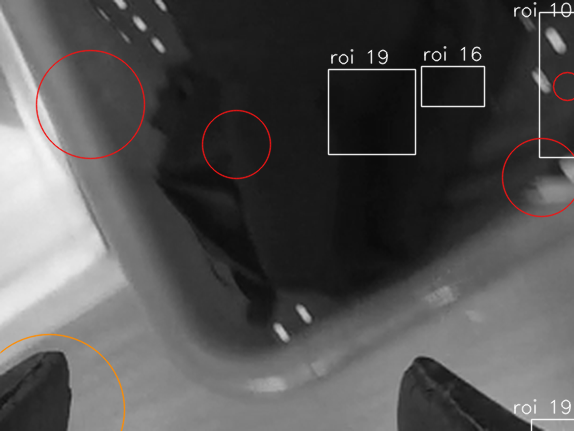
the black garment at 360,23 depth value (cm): 20.1
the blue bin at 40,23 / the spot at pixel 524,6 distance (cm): 19.0
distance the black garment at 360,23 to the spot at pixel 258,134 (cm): 3.6
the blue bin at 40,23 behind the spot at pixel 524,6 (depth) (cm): 10.9
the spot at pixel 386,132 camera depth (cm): 22.6
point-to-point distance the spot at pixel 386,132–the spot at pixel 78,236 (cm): 20.9
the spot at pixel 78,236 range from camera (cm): 38.9
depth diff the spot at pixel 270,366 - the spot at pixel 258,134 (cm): 6.0
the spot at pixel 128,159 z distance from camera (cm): 30.5
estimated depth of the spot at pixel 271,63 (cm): 19.9
